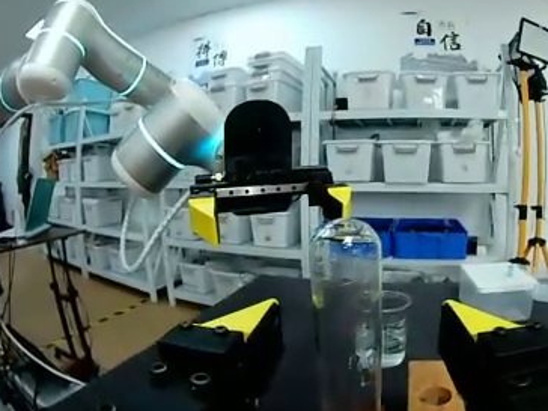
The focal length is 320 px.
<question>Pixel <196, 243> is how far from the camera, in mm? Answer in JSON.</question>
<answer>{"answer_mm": 2192}</answer>
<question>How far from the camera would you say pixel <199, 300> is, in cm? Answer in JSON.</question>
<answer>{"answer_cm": 229.3}</answer>
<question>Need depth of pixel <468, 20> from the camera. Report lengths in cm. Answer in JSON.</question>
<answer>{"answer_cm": 180.9}</answer>
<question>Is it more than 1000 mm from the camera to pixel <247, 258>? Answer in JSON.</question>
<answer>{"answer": true}</answer>
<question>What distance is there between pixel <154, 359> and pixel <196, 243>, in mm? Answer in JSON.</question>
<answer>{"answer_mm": 1861}</answer>
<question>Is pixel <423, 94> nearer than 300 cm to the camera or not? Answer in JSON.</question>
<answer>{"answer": true}</answer>
